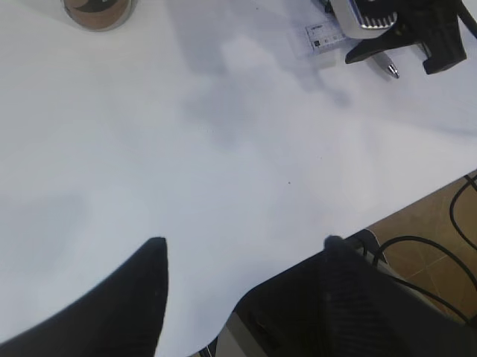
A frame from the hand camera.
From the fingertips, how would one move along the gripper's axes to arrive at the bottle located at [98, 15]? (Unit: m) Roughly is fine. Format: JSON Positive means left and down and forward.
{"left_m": 0.12, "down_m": -0.08, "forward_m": 0.22}
